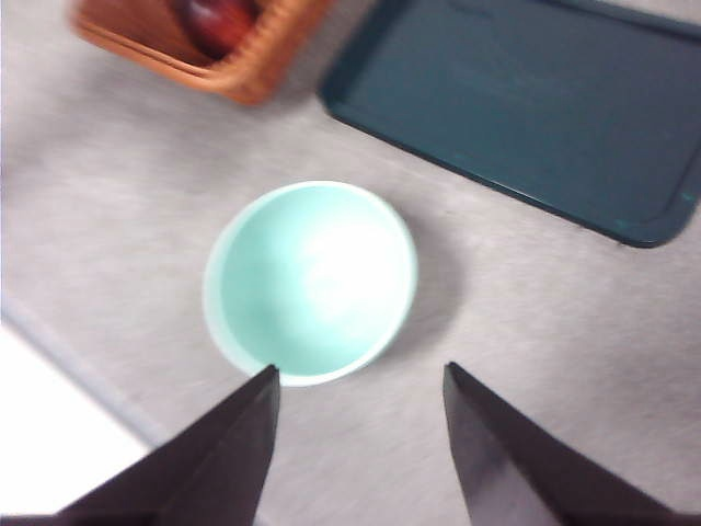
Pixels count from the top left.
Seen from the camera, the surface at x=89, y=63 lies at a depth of 18 inches.
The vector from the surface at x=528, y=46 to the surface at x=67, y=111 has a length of 16 inches.
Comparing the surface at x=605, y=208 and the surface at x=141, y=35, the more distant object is the surface at x=141, y=35.
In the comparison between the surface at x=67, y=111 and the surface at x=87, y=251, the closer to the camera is the surface at x=87, y=251.
